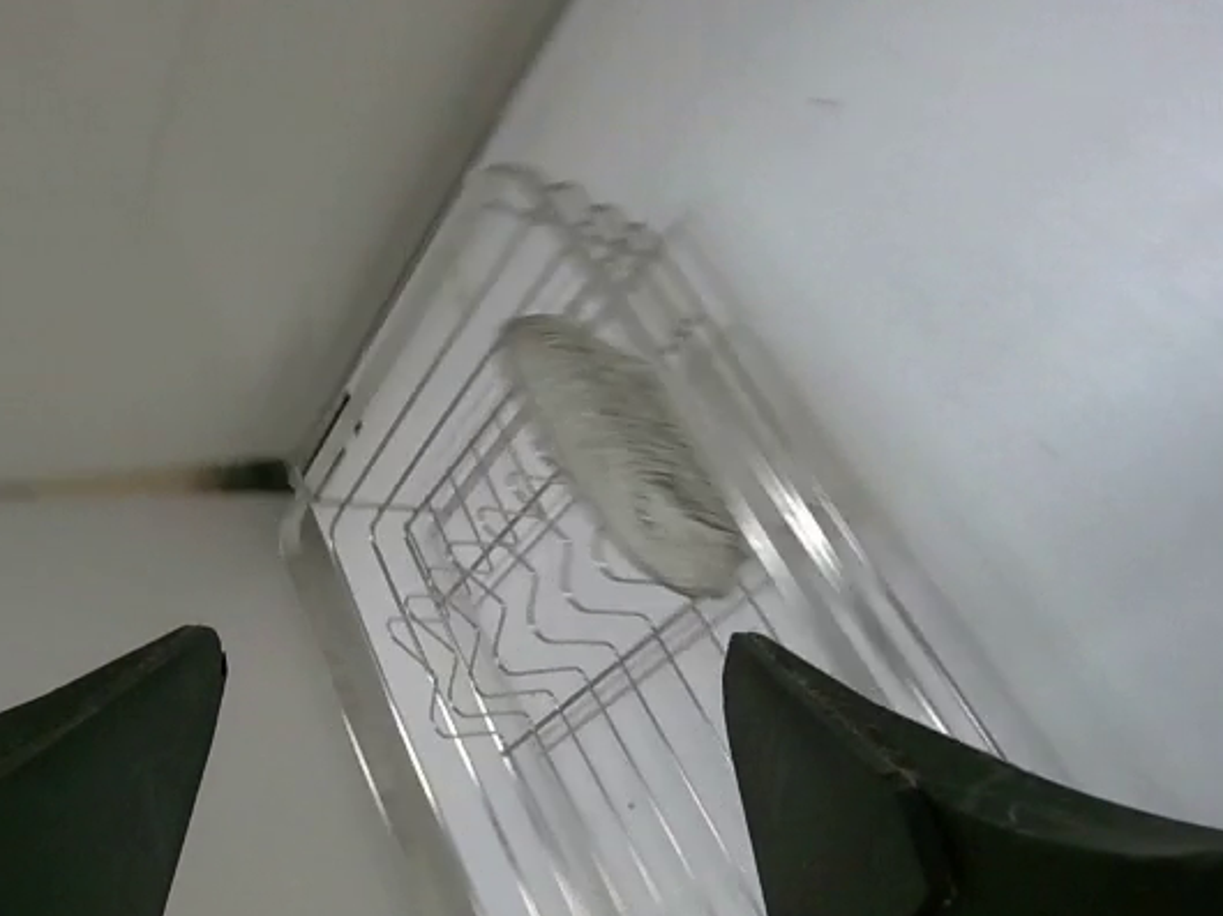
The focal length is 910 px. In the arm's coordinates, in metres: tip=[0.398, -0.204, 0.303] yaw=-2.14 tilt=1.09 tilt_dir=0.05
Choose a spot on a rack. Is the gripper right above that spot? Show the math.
Rack: pixel (550, 677)
Going straight down, the gripper lands at: (1059, 551)
Error right in the picture ≈ -0.282 m
Error up in the picture ≈ -0.096 m
Picture right, in the arm's axes = (cos(yaw), sin(yaw)) = (cos(-2.14), sin(-2.14)) = (-0.539, -0.842)
Picture up, in the arm's axes = (-sin(yaw), cos(yaw)) = (0.842, -0.539)
Move = error right * picture right + error up * picture up = -0.282 * (-0.539, -0.842) + (-0.096) * (0.842, -0.539) = (0.071, 0.289) m
Goal = tip + move = (0.398, -0.204) + (0.071, 0.289) = (0.469, 0.085) m
Distance to move = sqrt(0.071^2 + 0.289^2) = 0.298 m
Lined up (within 0.02 m)? 0.298 >= 0.02, so no
